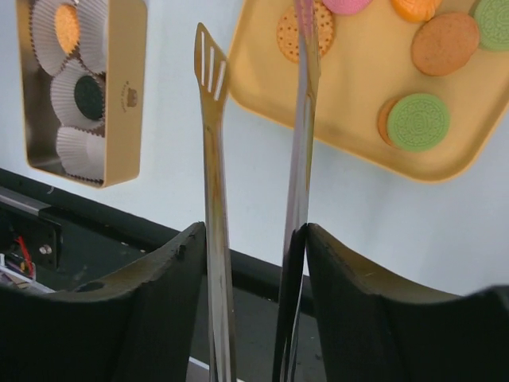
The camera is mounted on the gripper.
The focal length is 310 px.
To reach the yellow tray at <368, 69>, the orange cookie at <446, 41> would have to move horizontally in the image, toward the left.
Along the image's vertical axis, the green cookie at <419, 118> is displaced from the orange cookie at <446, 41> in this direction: down.
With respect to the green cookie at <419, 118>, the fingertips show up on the left side of the frame.
